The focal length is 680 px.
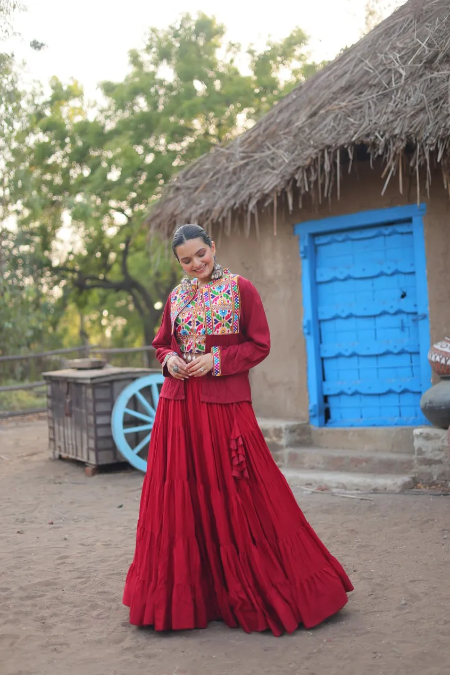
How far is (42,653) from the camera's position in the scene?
8.93 feet

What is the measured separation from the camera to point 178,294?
309 cm

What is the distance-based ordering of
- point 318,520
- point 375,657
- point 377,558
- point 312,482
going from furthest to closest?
point 312,482 > point 318,520 > point 377,558 > point 375,657

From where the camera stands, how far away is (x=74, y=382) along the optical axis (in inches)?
271

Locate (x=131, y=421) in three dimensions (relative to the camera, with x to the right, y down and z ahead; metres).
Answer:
(-0.90, 0.80, 6.54)

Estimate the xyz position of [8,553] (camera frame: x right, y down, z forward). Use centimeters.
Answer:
(-133, 133, 420)

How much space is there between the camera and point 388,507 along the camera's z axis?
4.91m

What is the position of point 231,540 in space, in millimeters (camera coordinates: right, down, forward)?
(25, 840, 2830)

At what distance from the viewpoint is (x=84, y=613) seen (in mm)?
3152

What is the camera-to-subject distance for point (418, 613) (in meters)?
2.97

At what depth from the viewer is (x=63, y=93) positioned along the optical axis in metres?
17.3

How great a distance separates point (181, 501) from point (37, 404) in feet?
35.7

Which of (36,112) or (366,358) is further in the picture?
(36,112)

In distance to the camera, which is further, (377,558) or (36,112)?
(36,112)

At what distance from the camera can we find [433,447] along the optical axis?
5.32m

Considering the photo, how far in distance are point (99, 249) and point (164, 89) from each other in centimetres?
467

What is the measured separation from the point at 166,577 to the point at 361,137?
3.88 meters

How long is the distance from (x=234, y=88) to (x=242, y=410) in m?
15.0

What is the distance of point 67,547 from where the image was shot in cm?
433

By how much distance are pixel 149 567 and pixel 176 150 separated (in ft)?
49.2

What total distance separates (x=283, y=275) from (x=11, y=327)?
29.3 ft

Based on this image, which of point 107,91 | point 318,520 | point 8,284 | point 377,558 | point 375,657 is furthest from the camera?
point 107,91
